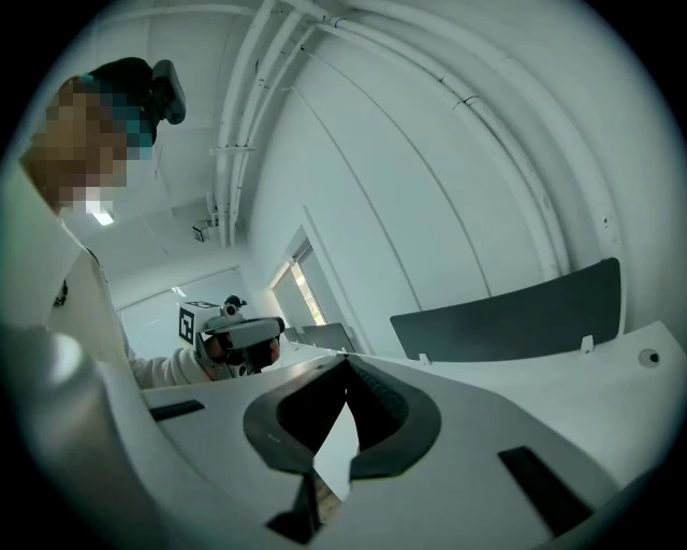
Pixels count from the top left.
Pixel column 322, row 241 or pixel column 290, row 335, farther from camera? -> Pixel column 290, row 335
Need the farther of pixel column 281, row 246 and pixel column 286, row 284 from the camera. -> Pixel column 286, row 284
What's the depth to pixel column 313, row 297? -> Roughly 177 cm
